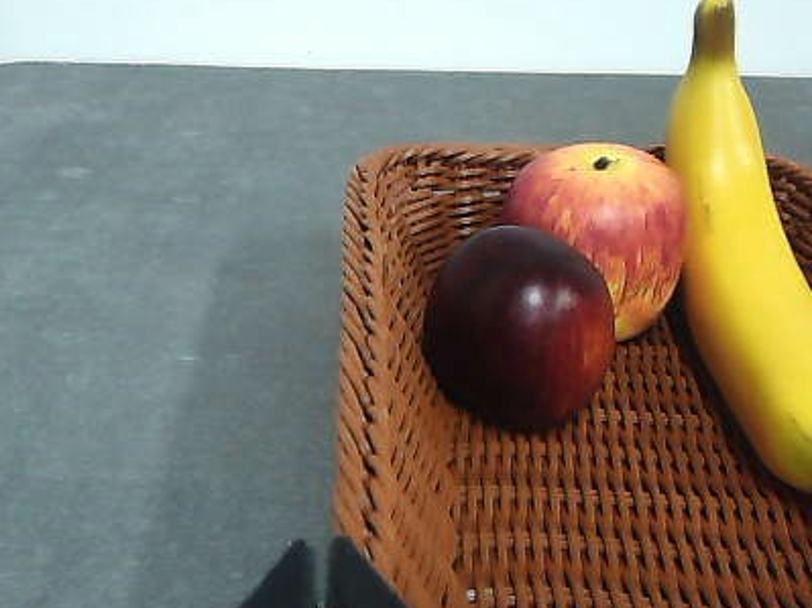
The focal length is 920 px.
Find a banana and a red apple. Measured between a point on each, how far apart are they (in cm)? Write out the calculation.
Banana: at (792, 383), depth: about 28.5 cm
Red apple: at (607, 200), depth: about 33.1 cm
Offset in the image plane: about 7.6 cm
Depth offset = 33.1 - 28.5 = 4.6 cm
Straight-line distance = sqrt(offset in the image plane^2 + depth offset^2) = sqrt(7.6^2 + 4.6^2) = 8.9 cm
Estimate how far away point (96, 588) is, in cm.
27.0
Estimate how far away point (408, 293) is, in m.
0.34
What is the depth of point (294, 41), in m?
0.69
